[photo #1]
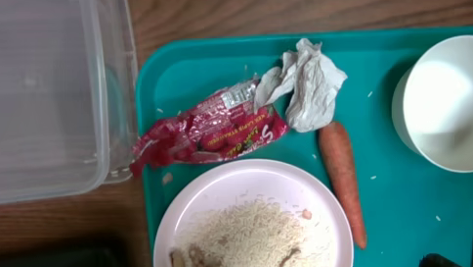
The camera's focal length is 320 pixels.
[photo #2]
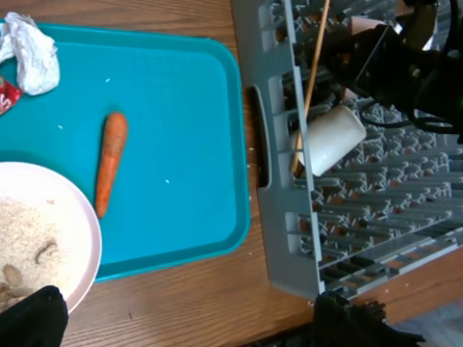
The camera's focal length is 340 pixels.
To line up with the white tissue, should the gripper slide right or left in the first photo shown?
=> right
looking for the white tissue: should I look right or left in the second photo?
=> left
